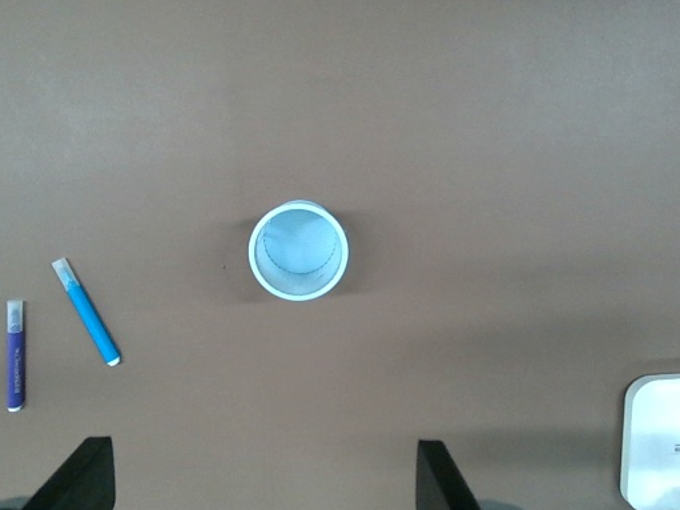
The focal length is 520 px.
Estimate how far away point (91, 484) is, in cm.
13.3
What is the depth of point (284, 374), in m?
0.591
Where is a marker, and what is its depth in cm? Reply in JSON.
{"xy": [67, 276], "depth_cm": 57.0}
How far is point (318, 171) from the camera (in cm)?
54.9
